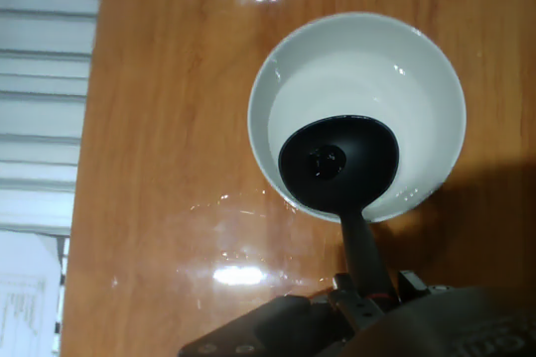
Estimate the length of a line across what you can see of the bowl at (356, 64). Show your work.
Actual size ≈ 17.9 cm
Edge pixels: (248, 117), (465, 117)
Size in pixels = 465 - 248 = 217 px
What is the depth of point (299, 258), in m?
0.436
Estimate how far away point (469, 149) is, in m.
0.447
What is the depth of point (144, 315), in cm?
43.0
